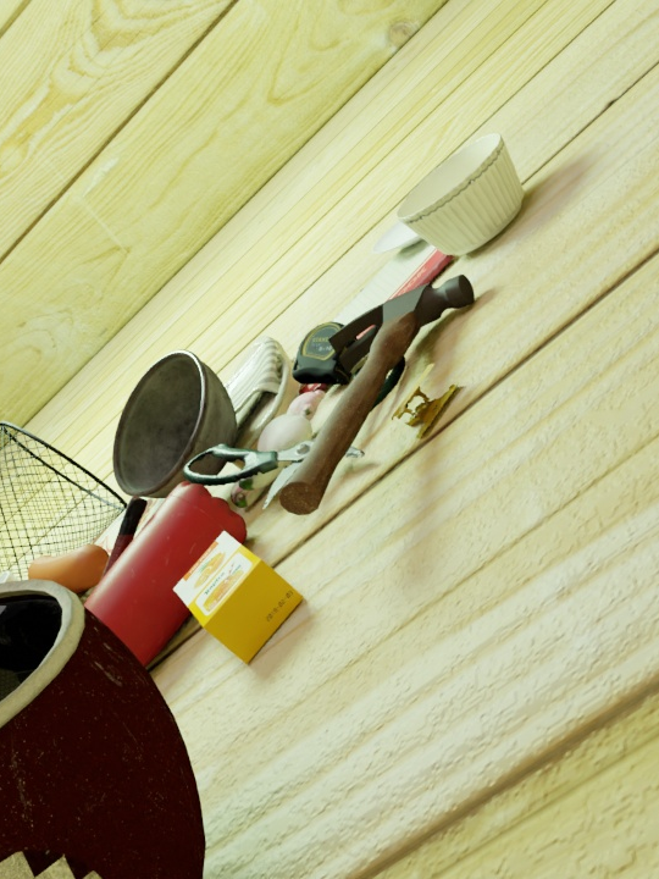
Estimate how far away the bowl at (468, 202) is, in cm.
101.3
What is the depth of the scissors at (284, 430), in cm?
91.6
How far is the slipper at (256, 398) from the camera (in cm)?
116.0
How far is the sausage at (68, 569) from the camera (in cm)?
106.0
